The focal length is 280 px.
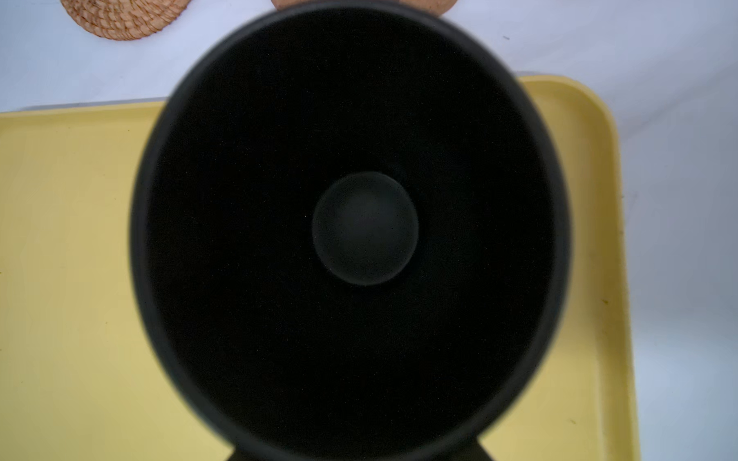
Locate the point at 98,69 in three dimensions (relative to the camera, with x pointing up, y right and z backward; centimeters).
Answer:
(9.9, -17.7, -16.5)

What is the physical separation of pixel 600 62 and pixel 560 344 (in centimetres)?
14.3

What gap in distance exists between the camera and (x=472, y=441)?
5.1cm

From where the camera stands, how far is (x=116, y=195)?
0.162 meters

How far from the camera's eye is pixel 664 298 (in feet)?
0.492

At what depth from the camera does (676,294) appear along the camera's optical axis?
0.150 metres

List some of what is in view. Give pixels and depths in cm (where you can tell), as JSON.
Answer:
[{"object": "black mug", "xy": [356, 228]}, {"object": "yellow tray", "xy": [59, 279], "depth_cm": 16.4}]

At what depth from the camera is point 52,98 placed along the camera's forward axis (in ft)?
0.546

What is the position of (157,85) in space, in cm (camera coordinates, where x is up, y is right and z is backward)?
(8.6, -13.4, -16.3)

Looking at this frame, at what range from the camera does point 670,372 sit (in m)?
0.150

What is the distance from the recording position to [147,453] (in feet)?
0.534

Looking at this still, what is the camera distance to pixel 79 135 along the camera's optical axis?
0.161 m

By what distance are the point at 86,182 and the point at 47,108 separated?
59 millimetres

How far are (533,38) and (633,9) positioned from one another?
2.08 inches

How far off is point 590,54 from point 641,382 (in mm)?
162
